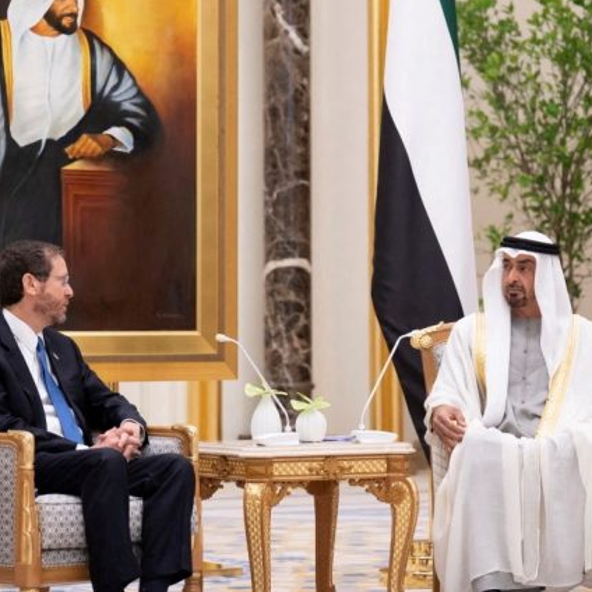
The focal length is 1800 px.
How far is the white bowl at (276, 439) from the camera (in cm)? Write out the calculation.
Opposite edges: (252, 440), (299, 438)
True span ≈ 14.9 cm
Span in the image = √((299 − 252)² + (440 − 438)²) = 47 px
Distance from the camera = focal length × true span ÷ span in the image = 1800 × 14.9 ÷ 47 = 570.6 cm
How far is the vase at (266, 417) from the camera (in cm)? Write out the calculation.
Opposite edges: (265, 394), (265, 437)
True span ≈ 13.9 cm
Span in the image = 437 − 394 = 43 px
Distance from the camera = focal length × true span ÷ span in the image = 1800 × 13.9 ÷ 43 = 581.9 cm
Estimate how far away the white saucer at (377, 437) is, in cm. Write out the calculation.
Opposite edges: (352, 436), (397, 436)
True span ≈ 14.7 cm
Span in the image = 397 − 352 = 45 px
Distance from the camera = focal length × true span ÷ span in the image = 1800 × 14.7 ÷ 45 = 588.0 cm
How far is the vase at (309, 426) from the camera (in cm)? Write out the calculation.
Opposite edges: (311, 410), (311, 442)
True span ≈ 10.5 cm
Span in the image = 442 − 410 = 32 px
Distance from the camera = focal length × true span ÷ span in the image = 1800 × 10.5 ÷ 32 = 590.6 cm
